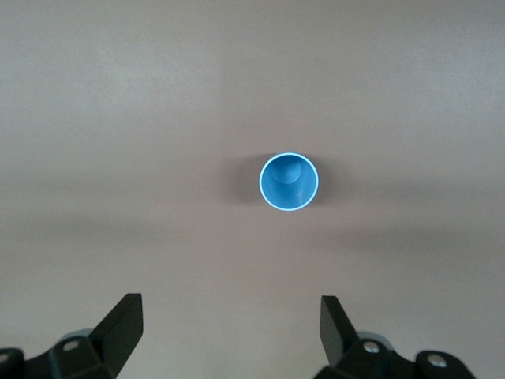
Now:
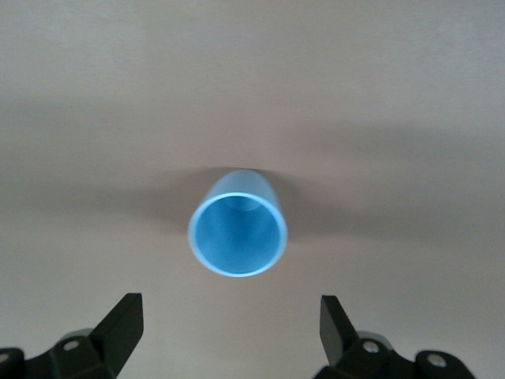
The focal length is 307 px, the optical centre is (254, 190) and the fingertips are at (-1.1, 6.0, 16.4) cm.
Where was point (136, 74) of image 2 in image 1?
[214, 96]
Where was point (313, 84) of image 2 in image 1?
[335, 93]
